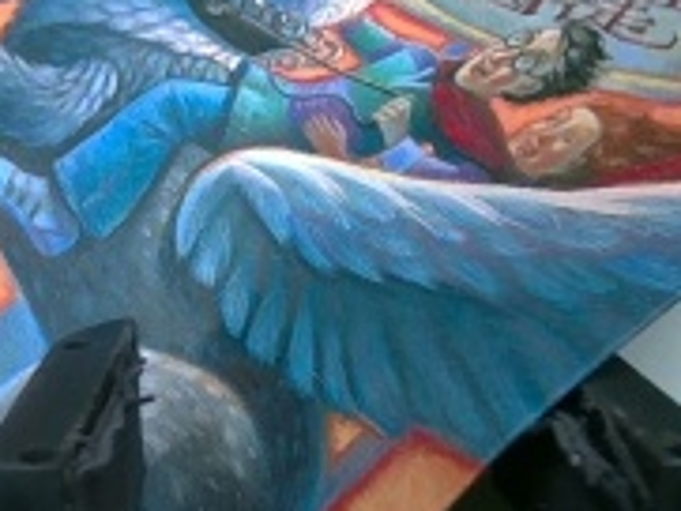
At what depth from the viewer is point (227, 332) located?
0.10 meters

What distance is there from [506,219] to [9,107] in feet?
0.29

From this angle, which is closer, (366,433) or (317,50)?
(366,433)

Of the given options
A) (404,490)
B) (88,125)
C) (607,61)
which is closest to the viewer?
(404,490)

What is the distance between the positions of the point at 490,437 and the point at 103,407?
0.04 metres

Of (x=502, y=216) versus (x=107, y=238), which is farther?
(x=107, y=238)

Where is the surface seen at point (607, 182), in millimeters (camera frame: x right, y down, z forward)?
(31, -8, 101)

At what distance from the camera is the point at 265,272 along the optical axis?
0.10 meters

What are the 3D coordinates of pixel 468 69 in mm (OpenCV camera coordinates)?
(18, -26, 122)

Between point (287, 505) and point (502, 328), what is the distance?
0.03m

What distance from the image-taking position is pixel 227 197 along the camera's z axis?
0.12 metres

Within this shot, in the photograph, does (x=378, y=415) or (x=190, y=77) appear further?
(x=190, y=77)

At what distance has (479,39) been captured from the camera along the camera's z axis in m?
0.13

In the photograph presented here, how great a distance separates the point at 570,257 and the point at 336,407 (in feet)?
0.10

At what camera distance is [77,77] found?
141 millimetres

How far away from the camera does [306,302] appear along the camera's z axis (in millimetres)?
97

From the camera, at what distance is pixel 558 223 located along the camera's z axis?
0.324 feet

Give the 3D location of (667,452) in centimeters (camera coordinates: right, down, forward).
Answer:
(2.8, 1.7, 7.2)

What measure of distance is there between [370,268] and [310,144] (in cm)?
2.6

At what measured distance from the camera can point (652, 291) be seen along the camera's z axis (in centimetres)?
9.2

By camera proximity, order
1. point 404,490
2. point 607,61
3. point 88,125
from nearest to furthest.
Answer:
point 404,490
point 607,61
point 88,125

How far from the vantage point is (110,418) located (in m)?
0.08
